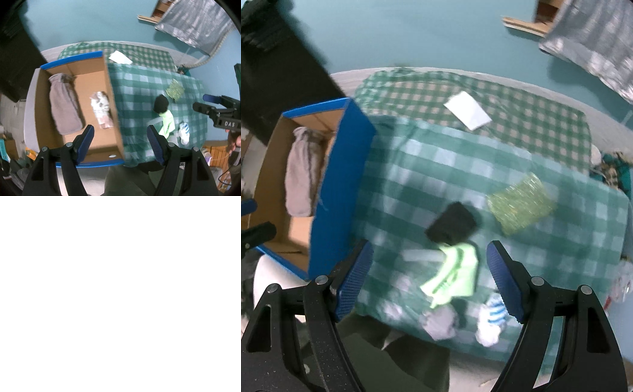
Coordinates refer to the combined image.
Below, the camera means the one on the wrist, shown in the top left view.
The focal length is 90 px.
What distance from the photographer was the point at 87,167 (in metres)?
0.16

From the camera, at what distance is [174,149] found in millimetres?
63

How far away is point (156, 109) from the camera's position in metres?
0.31

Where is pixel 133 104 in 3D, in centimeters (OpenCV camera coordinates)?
(5.1, 1.1, 33.2)

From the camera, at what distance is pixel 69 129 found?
0.26 m

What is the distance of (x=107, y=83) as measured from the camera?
25.1cm

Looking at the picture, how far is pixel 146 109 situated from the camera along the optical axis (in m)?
0.33

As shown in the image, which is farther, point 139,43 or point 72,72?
point 139,43

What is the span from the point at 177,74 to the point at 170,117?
24.5cm

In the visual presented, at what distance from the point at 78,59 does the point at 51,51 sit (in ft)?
2.90

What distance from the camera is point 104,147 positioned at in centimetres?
27.8

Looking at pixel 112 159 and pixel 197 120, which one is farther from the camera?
pixel 197 120

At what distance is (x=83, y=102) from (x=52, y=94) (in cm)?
11.9

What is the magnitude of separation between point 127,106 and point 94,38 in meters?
0.77

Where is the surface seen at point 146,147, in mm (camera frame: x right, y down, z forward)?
(96, 169, 296)

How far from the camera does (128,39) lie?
0.75 metres

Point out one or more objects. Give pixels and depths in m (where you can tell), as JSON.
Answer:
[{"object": "green checked blanket", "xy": [135, 84], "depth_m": 0.354}, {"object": "silver foil sheet", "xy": [195, 22]}, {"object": "white paper", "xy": [120, 57], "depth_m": 0.760}, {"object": "grey cloth bag", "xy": [64, 104], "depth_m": 0.266}, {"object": "black cloth", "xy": [161, 104], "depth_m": 0.309}, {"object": "open cardboard box", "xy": [114, 105], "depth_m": 0.207}]

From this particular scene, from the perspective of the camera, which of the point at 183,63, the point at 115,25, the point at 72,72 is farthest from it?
the point at 183,63
